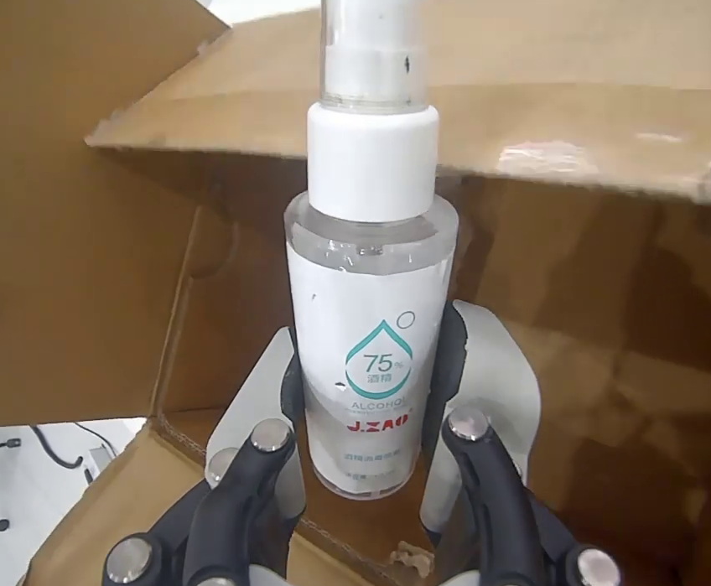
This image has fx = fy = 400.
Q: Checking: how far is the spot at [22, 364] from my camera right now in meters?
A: The depth is 0.185 m.
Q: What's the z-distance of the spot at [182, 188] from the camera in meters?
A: Around 0.229 m.
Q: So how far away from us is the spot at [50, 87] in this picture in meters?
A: About 0.176 m from the camera.
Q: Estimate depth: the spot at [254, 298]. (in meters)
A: Maybe 0.281 m.
